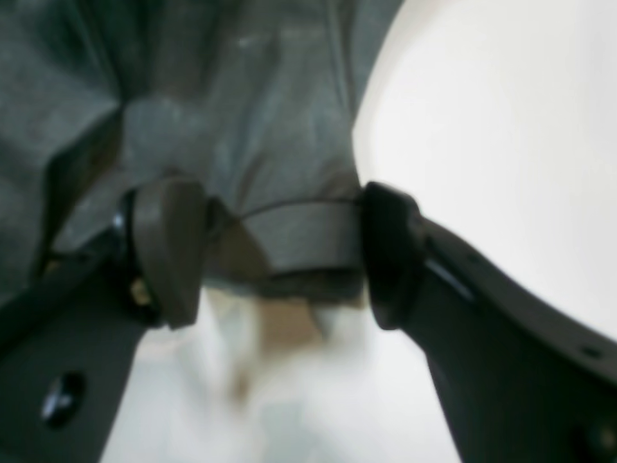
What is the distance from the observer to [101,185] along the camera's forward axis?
10.6 cm

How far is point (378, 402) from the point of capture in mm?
124

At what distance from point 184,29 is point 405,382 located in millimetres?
135

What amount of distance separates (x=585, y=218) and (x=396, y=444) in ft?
0.327

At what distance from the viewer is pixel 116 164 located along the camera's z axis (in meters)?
0.106

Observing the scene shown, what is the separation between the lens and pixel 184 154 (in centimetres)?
10.6

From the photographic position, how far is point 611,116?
122 millimetres

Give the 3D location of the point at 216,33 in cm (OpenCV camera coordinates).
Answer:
(-2.8, -6.0, 10.5)

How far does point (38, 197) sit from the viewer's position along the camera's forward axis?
0.100 m

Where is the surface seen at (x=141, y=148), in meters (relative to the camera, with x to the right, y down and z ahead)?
(-0.052, -0.026, 0.106)

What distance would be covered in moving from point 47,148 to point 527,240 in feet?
0.510

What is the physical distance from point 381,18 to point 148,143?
0.083 m

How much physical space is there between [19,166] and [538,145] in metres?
0.164

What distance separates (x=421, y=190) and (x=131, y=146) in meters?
0.095

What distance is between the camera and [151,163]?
0.106 meters

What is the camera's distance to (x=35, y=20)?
98 mm

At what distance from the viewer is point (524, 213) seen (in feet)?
0.402

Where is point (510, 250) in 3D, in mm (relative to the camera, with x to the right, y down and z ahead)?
(67, 6, 123)
